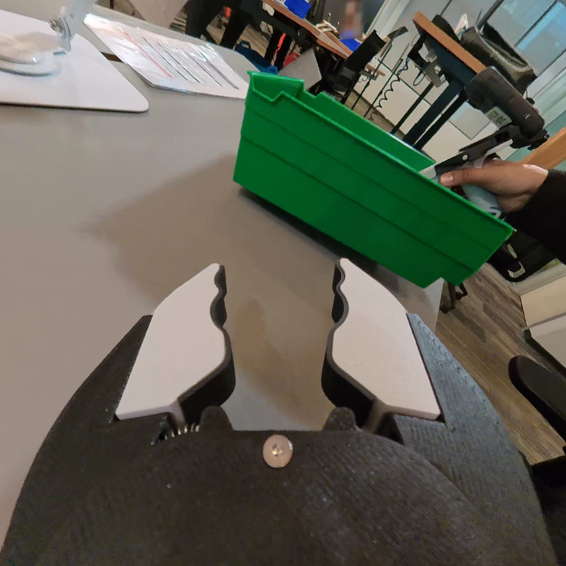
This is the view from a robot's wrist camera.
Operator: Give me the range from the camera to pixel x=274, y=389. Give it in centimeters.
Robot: 19
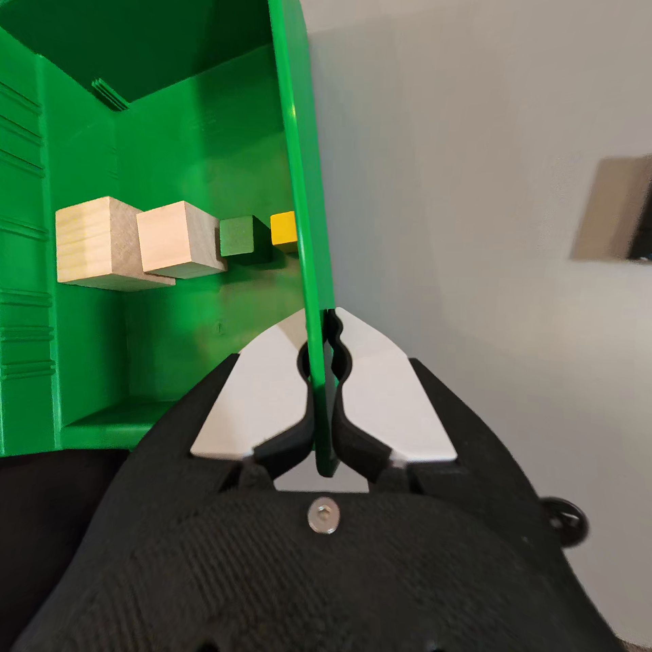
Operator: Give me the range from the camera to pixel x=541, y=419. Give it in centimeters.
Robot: 18
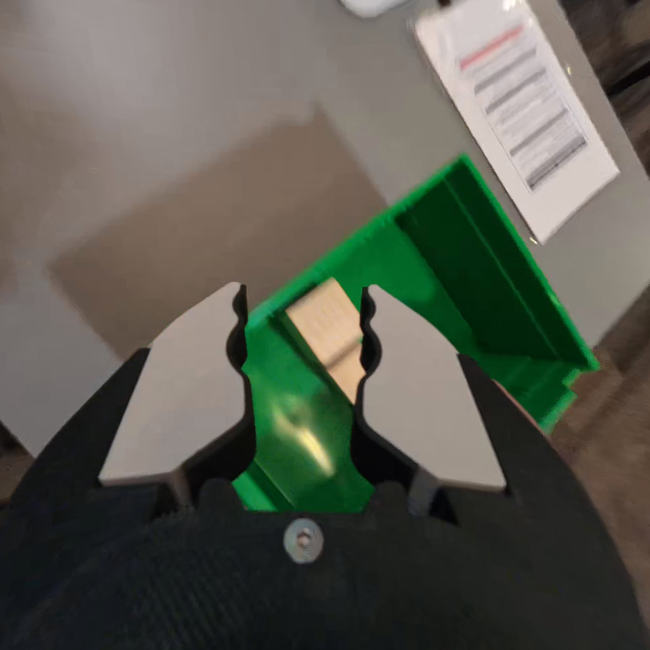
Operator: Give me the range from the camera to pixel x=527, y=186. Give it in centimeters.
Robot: 42
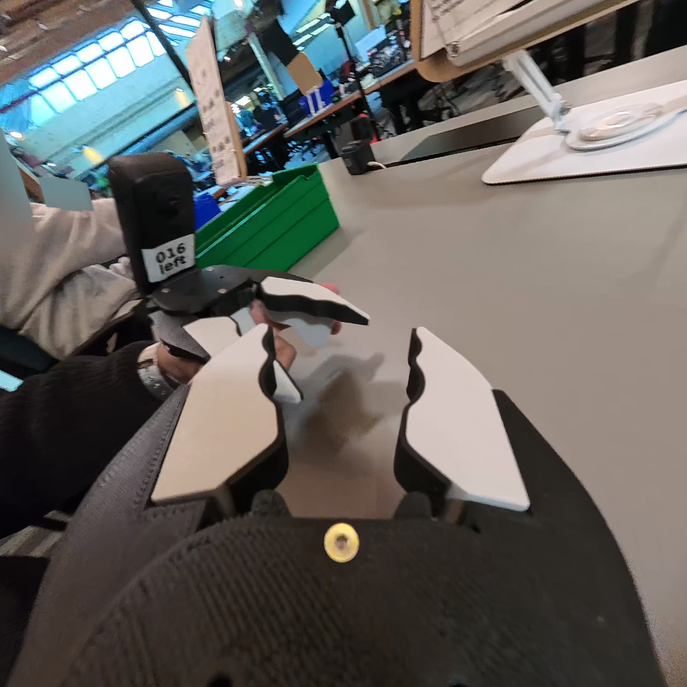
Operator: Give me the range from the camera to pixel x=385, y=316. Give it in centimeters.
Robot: 29
